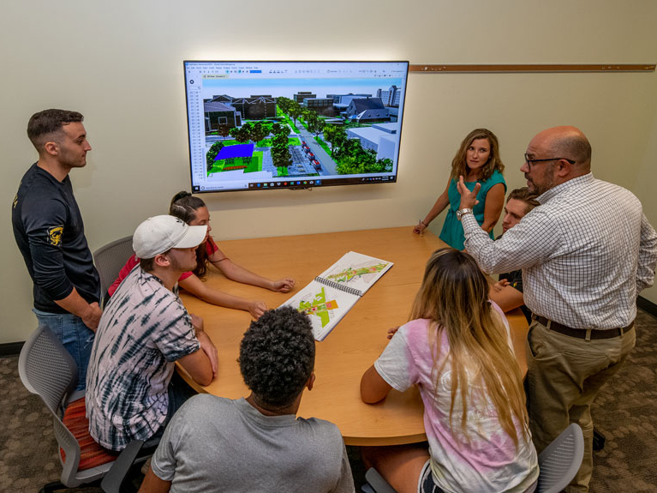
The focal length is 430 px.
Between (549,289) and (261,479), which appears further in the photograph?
(549,289)

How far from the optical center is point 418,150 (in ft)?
9.96

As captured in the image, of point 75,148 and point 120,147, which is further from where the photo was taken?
point 120,147

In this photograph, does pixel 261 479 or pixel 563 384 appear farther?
pixel 563 384

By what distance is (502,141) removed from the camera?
3.17 meters

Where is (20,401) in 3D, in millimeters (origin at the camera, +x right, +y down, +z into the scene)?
(-1823, 919, 2531)

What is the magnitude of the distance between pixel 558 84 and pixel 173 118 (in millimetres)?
2660

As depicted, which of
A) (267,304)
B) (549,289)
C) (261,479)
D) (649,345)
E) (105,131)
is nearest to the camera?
(261,479)

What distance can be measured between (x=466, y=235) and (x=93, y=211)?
219cm

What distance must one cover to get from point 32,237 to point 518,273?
225 centimetres

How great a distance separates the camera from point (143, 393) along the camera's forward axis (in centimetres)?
156

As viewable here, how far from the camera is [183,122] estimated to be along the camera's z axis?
2588 millimetres

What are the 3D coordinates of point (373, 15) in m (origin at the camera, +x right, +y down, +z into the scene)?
(0.28, -1.41, 2.64)

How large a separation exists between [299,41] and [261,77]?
1.09 ft

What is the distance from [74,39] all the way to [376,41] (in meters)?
1.72

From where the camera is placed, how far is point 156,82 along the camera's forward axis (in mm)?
2475

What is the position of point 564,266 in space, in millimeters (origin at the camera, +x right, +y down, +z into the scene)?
(931, 78, 1711)

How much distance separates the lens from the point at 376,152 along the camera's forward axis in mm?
2886

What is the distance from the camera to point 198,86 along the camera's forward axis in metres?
2.45

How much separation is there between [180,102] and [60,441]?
1860 mm

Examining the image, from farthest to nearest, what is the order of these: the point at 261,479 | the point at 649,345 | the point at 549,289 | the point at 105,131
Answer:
the point at 649,345 > the point at 105,131 > the point at 549,289 > the point at 261,479

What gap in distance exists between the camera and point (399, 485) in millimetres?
1460

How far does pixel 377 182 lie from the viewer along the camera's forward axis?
2965mm
